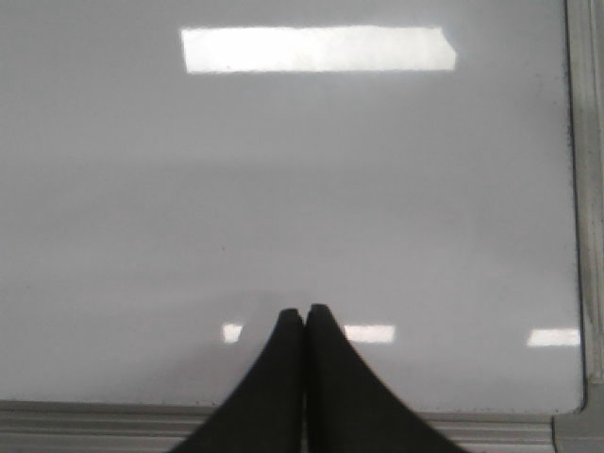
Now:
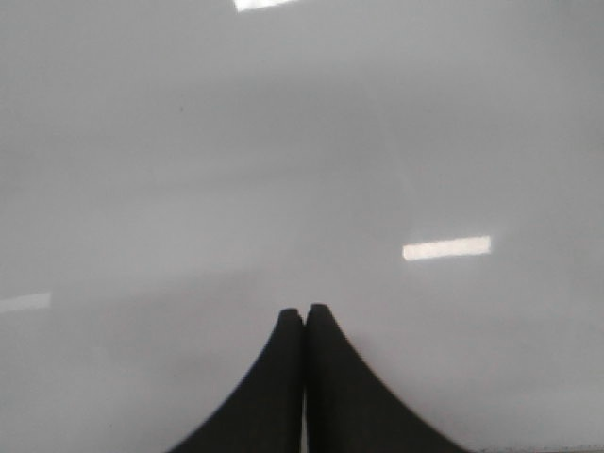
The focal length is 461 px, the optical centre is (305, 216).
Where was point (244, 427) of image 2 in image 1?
on the gripper
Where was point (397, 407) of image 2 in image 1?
on the gripper
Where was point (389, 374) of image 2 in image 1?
hidden
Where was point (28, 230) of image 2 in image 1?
out of view
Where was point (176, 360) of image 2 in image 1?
[51, 273]
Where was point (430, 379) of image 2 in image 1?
hidden
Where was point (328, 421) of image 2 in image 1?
on the gripper
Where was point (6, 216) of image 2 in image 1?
out of view
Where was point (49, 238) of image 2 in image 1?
out of view
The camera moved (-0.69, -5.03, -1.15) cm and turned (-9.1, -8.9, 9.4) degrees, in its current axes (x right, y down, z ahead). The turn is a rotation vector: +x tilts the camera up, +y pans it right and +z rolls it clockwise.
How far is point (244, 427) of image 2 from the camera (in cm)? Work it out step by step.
Match in image 1: it moves with the camera, so can't triangulate
Depth ≈ 6.7 cm
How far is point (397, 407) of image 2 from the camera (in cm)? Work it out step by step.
Match in image 1: it moves with the camera, so can't triangulate
Depth ≈ 7.2 cm
